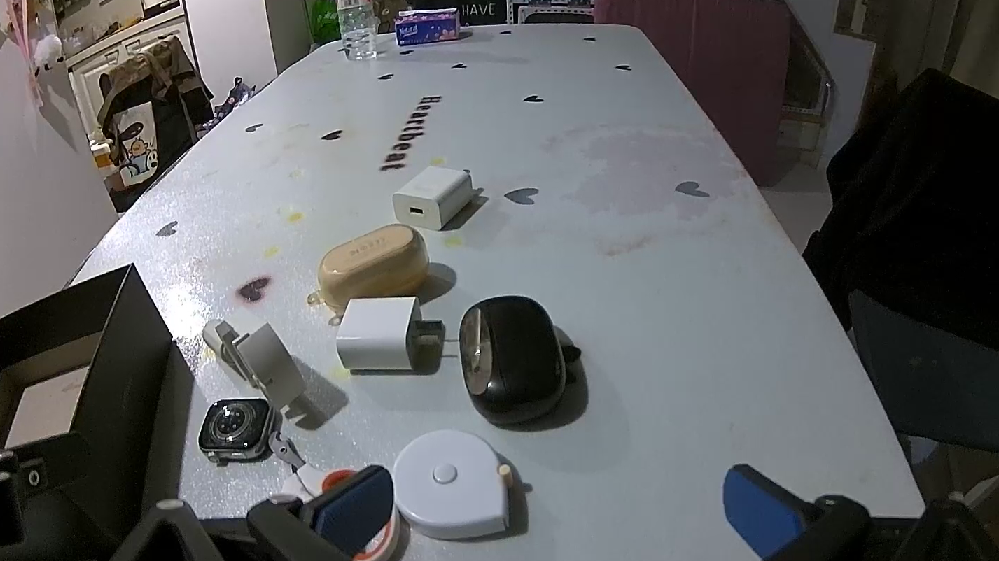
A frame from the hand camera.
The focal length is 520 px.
<question>width of the glossy black oval case @ <513, 370> less than 5 in? Return a boolean.</question>
<answer>True</answer>
<question>camera frame: the location of the matte beige case @ <373, 268> relative to the glossy black oval case @ <513, 370>, as left/right, up/down, forward/back distances?</question>
<answer>Left: 3.5 in, then up: 2.2 in, then forward: 1.8 in.</answer>
<question>With respect to the picture, does the matte beige case @ <373, 268> head down or up to reach the round white tape measure?</question>
<answer>Down.</answer>
<question>Considering only the image's vertical axis, to reach the white cube charger, which way does the round white tape measure need to move?</question>
<answer>Up.</answer>
